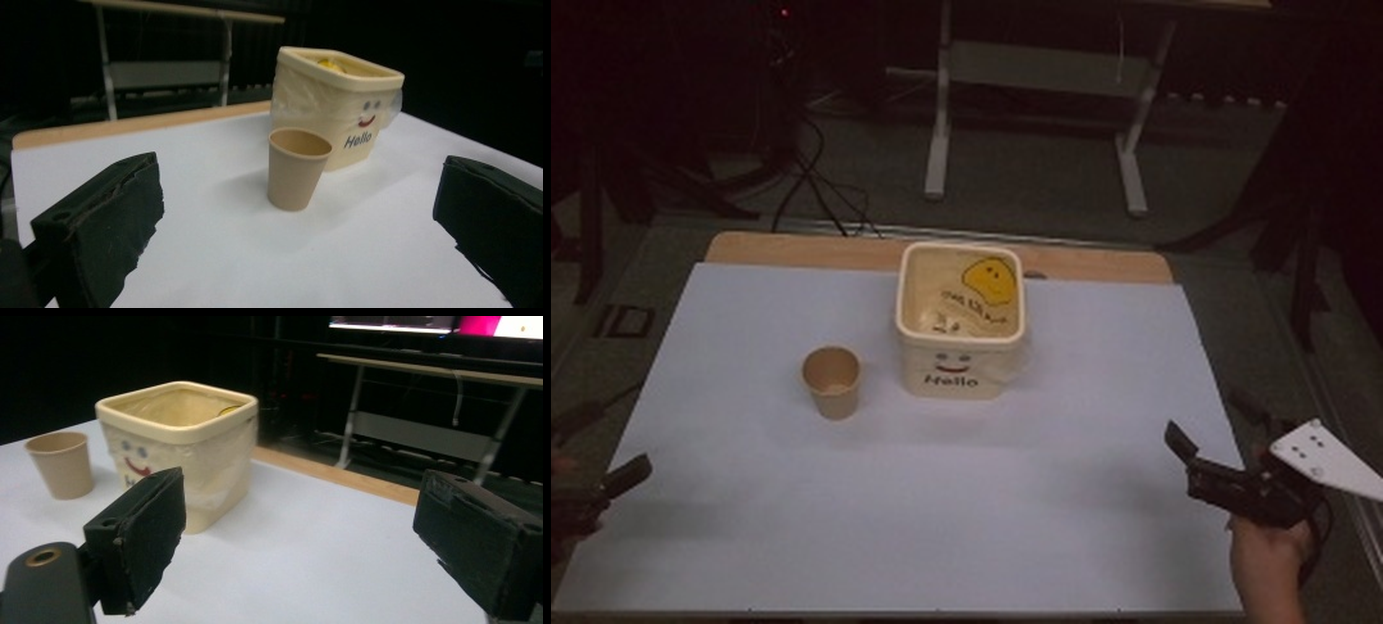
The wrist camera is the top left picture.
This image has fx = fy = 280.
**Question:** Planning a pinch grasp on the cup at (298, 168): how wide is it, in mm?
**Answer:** It's about 59 mm across.

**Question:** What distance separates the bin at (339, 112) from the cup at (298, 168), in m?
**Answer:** Around 0.123 m.

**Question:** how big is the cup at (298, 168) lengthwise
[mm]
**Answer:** 98 mm.

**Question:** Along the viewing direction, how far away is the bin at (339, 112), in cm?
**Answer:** Estimated at 37.3 cm.

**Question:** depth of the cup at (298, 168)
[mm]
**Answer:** I'd say 297 mm.

